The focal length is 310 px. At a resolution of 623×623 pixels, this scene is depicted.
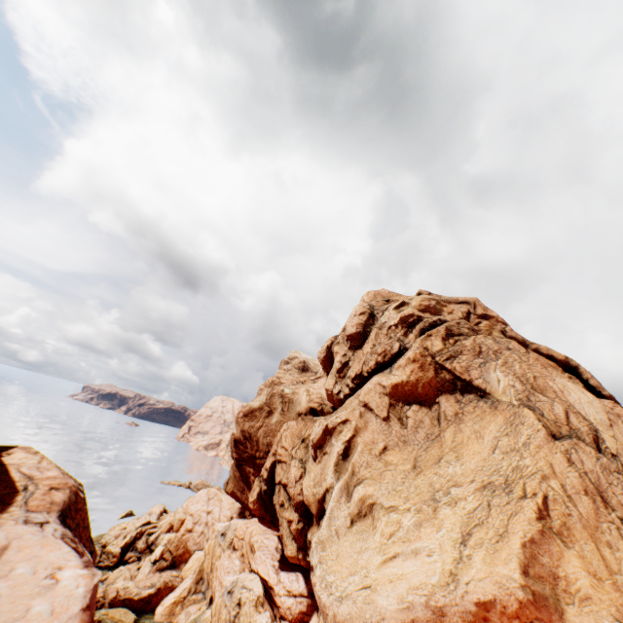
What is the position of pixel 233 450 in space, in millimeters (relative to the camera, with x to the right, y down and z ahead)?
(-9379, 16602, 37281)

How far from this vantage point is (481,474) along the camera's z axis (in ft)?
51.1

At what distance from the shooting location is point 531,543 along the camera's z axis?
12.3 m

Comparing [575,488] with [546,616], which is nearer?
[546,616]

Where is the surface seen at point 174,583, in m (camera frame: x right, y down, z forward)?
(-15.38, 30.60, 35.03)

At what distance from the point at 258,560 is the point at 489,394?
70.1ft

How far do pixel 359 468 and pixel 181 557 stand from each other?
35.1 meters

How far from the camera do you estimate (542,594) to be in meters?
11.2

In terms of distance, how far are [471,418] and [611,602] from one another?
876cm

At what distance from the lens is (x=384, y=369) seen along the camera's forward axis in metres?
23.0

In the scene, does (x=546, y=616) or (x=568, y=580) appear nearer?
(x=546, y=616)

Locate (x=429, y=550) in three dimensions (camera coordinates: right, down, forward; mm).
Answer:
(4924, 9949, 12969)

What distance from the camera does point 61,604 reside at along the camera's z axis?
14.0m

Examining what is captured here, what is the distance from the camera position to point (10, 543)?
15375 millimetres

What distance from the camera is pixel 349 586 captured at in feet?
40.5

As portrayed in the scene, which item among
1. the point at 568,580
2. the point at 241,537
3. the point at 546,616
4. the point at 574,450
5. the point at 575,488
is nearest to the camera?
the point at 546,616

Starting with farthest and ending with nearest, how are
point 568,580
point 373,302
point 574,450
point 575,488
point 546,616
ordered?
point 373,302 > point 574,450 > point 575,488 > point 568,580 > point 546,616

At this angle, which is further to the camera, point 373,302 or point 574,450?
point 373,302

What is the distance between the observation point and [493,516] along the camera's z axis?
44.4ft

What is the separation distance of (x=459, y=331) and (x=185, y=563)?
42.2 m

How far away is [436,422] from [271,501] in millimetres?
13795

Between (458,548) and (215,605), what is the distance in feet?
82.5

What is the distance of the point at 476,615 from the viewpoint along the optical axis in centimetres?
1098
